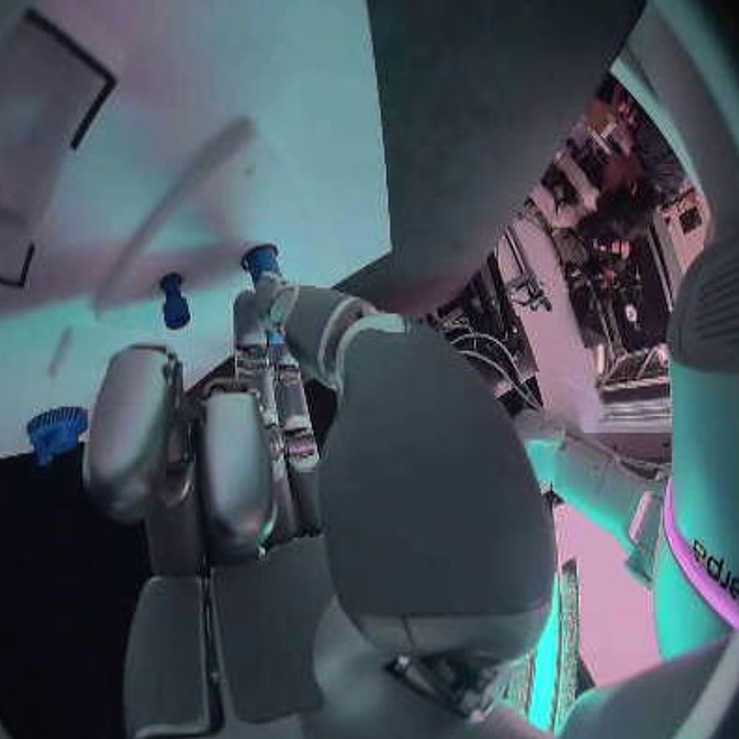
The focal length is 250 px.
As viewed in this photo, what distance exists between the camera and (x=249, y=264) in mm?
124

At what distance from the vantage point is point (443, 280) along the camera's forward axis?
1.388ft

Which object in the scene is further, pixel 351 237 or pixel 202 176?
pixel 351 237

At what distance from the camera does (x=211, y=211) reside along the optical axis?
86 millimetres

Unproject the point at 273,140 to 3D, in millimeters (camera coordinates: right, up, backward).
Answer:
(-35, 73, -79)

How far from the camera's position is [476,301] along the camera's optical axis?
1.903ft

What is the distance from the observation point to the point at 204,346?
18.2 centimetres

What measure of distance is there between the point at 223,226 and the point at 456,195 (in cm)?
18.5

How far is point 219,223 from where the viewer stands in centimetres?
9.4

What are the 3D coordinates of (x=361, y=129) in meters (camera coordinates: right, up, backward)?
(-0.001, 0.089, -0.097)

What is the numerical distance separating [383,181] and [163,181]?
11.9cm

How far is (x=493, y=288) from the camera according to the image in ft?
1.848

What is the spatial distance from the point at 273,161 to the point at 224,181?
0.85 inches

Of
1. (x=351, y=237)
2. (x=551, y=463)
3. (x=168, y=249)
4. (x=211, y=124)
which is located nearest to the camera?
(x=211, y=124)

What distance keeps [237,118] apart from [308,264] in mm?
107

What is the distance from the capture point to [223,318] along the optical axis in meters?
0.164

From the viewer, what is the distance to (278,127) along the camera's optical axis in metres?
0.076

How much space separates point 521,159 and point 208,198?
0.799ft

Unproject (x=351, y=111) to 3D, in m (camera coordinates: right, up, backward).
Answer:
(-0.005, 0.089, -0.086)

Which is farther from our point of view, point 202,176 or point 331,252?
point 331,252

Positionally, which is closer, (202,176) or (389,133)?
(202,176)

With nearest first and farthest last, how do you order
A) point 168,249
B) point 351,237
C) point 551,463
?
point 168,249, point 351,237, point 551,463

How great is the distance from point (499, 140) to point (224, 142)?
182 mm
